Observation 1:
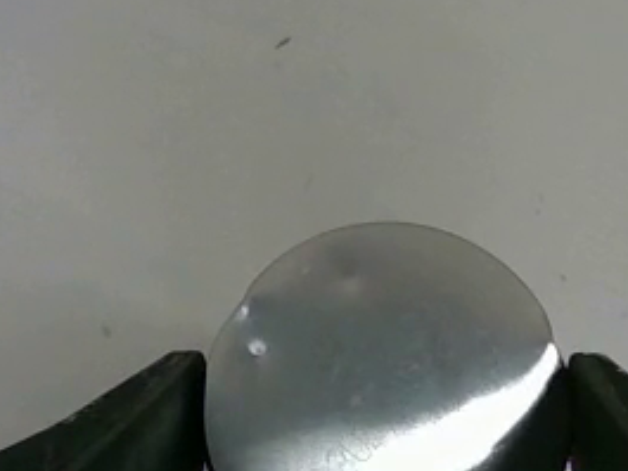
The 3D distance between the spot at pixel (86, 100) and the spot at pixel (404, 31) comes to 10.9 cm.
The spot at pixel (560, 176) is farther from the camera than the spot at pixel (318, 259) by 16.6 cm.
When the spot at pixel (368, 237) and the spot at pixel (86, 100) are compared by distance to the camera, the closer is the spot at pixel (368, 237).
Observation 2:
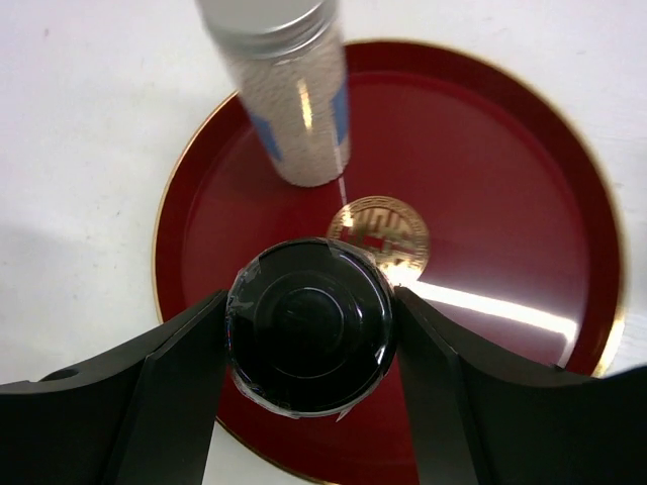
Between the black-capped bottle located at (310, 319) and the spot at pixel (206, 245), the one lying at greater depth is the spot at pixel (206, 245).
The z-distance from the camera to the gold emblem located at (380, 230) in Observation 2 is 28.0 cm.
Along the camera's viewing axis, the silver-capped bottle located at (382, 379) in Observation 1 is 13.4 cm out.
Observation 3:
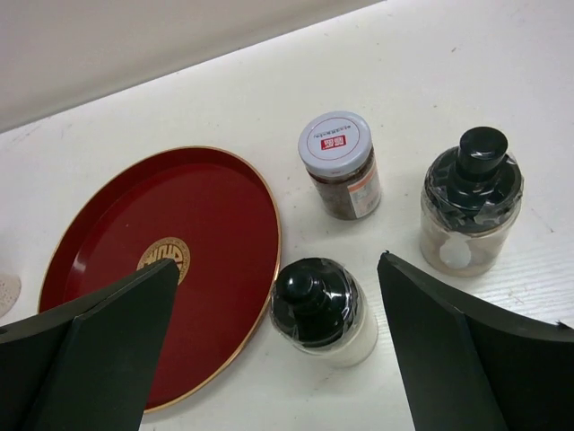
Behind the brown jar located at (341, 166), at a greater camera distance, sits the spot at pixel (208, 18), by 24.4 cm.
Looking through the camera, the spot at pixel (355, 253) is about 34.2 cm away.
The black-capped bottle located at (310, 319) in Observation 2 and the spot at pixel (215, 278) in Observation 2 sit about 17.0 cm from each other.
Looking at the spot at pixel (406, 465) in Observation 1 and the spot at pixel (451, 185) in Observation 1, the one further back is the spot at pixel (451, 185) in Observation 1.
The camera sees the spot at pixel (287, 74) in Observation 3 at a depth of 49.2 cm.
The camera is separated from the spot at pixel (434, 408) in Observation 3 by 9.2 cm.
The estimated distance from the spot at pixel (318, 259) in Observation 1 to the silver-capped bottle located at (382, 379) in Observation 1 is 2.1 cm.
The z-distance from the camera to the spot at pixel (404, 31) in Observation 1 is 32.3 cm.
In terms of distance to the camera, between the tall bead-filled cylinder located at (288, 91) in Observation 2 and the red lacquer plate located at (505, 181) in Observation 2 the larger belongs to the red lacquer plate.
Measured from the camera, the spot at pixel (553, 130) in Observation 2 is 27.3 cm away.
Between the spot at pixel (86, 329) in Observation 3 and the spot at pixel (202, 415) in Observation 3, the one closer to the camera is the spot at pixel (86, 329) in Observation 3.
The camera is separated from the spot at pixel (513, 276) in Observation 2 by 26.5 cm.
